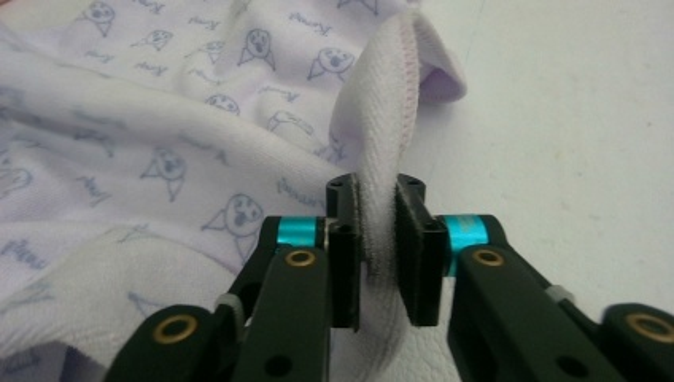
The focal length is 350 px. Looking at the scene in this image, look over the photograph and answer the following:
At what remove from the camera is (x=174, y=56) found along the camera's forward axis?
0.758ft

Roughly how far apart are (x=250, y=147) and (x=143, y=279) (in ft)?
0.223

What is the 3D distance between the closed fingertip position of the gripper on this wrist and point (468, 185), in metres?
0.069

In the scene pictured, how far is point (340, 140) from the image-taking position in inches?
6.17

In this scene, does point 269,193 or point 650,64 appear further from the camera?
point 650,64

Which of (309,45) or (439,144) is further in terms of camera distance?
(309,45)

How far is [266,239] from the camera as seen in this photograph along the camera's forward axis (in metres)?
0.079

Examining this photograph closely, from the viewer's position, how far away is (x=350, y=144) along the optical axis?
0.141m

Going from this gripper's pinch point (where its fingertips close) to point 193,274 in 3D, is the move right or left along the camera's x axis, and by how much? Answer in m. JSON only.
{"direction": "left", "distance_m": 0.057}

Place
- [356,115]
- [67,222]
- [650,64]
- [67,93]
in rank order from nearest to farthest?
[356,115] < [67,222] < [67,93] < [650,64]

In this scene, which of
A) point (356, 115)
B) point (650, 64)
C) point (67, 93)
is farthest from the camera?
point (650, 64)

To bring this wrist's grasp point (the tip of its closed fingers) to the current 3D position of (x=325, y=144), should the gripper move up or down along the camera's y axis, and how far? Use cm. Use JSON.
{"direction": "up", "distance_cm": 3.0}

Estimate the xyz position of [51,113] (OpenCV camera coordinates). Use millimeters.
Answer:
(-145, -39, 175)

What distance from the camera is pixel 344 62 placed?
196 millimetres

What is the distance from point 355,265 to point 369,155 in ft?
0.113

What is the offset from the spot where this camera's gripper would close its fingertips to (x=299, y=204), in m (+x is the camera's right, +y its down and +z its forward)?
(-0.024, -0.001, 0.029)

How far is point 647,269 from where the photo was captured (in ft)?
0.424

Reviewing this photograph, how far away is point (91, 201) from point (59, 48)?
155 millimetres

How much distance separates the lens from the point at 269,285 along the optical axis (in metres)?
0.062

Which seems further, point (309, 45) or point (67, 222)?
point (309, 45)

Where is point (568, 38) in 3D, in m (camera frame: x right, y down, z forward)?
(0.151, -0.099, 0.224)

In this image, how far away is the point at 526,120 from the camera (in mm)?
181

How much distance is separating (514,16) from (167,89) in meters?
0.240

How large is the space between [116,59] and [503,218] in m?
0.256

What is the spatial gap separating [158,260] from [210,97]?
0.107 m

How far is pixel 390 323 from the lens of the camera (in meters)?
0.092

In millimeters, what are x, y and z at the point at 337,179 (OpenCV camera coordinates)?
(0, -3, 99)
